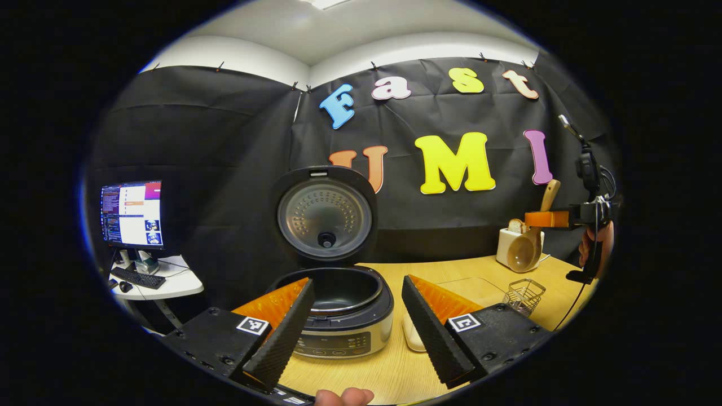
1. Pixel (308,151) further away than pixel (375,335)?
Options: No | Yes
Yes
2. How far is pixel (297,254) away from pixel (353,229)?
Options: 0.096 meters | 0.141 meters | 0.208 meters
0.141 meters
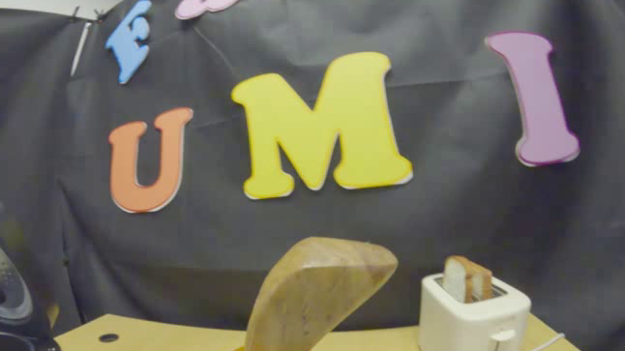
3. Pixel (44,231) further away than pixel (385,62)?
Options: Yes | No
Yes
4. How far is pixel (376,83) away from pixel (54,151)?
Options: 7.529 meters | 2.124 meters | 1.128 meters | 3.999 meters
1.128 meters
